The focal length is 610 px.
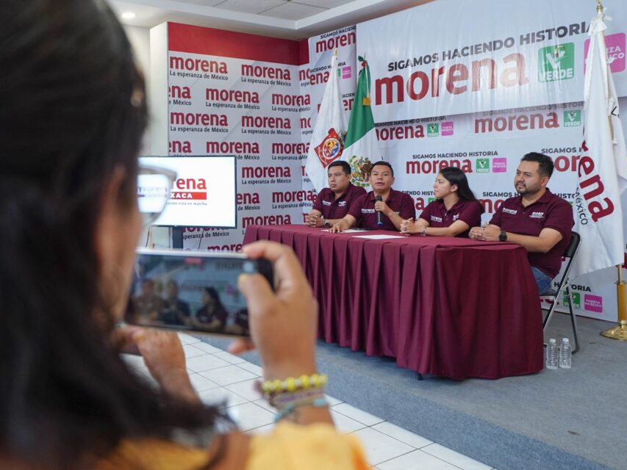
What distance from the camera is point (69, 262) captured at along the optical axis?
368mm

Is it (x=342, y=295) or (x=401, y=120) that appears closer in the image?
(x=342, y=295)

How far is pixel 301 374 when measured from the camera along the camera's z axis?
56 cm

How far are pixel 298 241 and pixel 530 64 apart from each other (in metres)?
2.19

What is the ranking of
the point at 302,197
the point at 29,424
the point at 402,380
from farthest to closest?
the point at 302,197
the point at 402,380
the point at 29,424

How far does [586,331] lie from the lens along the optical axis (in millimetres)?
3972

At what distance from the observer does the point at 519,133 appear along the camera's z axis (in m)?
4.70

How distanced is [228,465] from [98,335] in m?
0.12

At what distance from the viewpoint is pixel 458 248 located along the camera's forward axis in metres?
2.89

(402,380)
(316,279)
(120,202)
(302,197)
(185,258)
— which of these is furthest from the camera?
(302,197)

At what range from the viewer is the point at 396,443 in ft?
8.68

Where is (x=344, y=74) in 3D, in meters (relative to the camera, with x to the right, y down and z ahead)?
(0.31, -1.64, 6.20)

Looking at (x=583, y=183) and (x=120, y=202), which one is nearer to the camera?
(x=120, y=202)

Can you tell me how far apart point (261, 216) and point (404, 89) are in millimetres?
2068

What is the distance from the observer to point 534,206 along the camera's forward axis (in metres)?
3.71

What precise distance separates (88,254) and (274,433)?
7.3 inches

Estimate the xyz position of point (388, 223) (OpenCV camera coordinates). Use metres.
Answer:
(0.58, -0.09, 4.74)

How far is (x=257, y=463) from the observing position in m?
0.41

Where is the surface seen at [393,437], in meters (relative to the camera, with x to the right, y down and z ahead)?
(0.36, 0.91, 2.73)

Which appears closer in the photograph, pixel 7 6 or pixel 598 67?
pixel 7 6

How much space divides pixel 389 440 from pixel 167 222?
3.13 meters

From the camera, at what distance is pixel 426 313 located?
115 inches

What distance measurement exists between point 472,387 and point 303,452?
2.61 m
